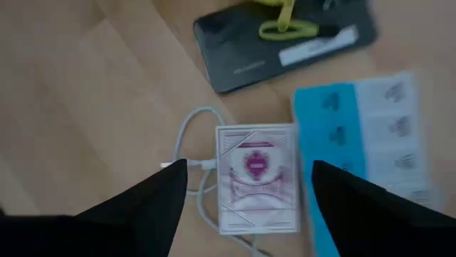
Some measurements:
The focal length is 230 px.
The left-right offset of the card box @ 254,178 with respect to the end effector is 0.4 inches to the right.
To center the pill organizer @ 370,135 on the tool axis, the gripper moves 4.5 inches to the right and 0.8 inches down.
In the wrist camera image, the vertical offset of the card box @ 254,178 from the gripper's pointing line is 1.9 inches down.
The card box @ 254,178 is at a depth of 7.5 inches.
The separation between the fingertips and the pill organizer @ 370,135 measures 5.8 inches.
